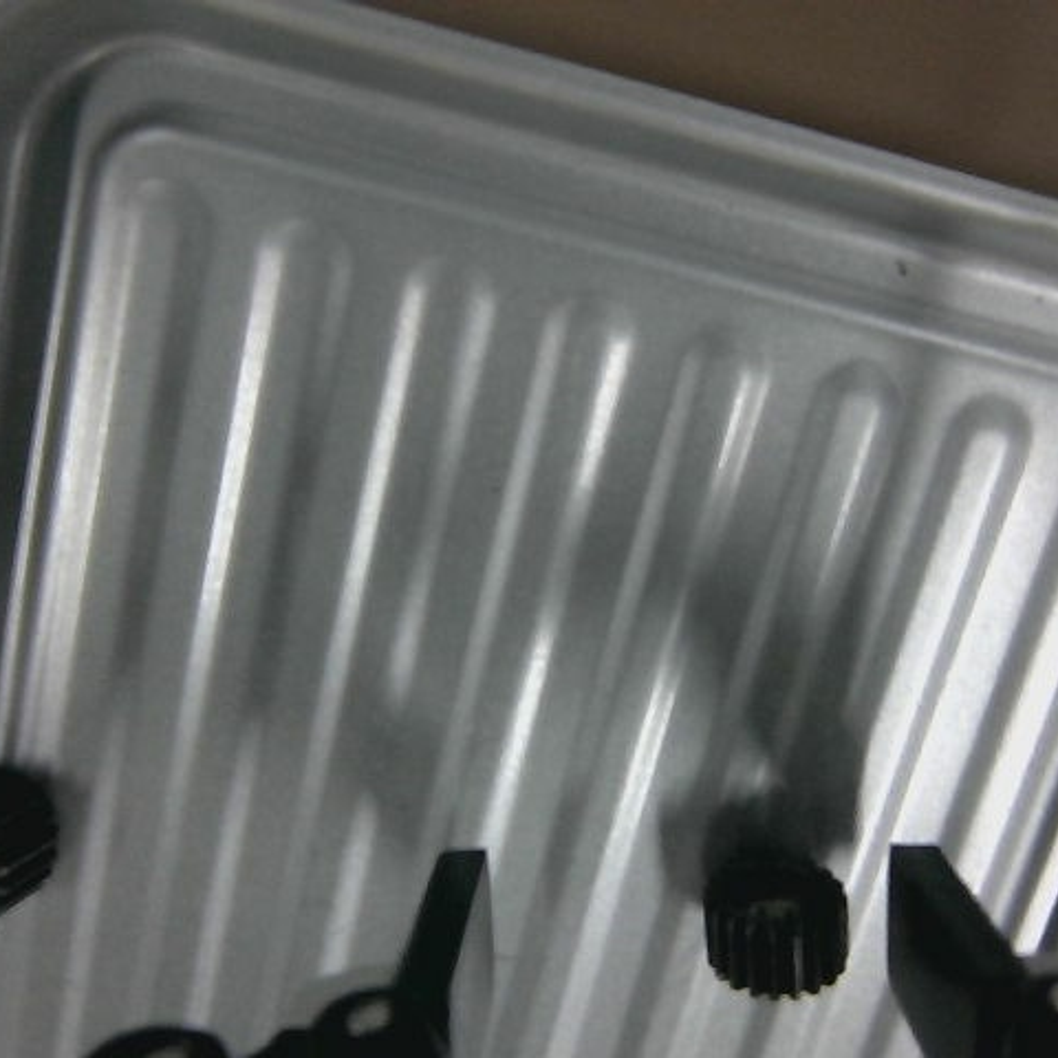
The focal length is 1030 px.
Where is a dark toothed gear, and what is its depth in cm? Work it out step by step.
Pixel: (774, 909)
Edges: (706, 926), (847, 926)
Size in the image = 847 − 706 = 141 px
Real size ≈ 2.1 cm
Depth = focal length × real size / size in the image = 1030 × 2.1 / 141 = 15.3 cm
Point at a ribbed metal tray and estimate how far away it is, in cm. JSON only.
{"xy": [441, 439], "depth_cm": 14.9}
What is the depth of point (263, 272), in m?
0.144
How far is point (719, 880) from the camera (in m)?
0.159
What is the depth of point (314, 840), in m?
0.163
